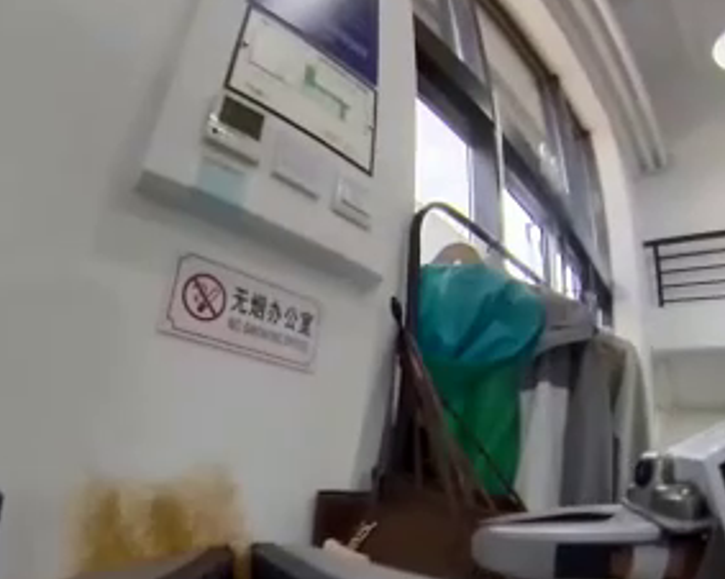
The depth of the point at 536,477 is 60.8cm.
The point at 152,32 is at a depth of 47.4cm.
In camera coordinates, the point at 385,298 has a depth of 69.1cm.
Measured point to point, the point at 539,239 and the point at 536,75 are 224.0cm apart.
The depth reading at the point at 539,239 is 241.4cm.
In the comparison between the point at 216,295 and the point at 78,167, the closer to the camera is the point at 78,167.
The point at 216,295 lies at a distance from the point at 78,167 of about 24.2cm.
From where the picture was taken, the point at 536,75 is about 366.9cm away.
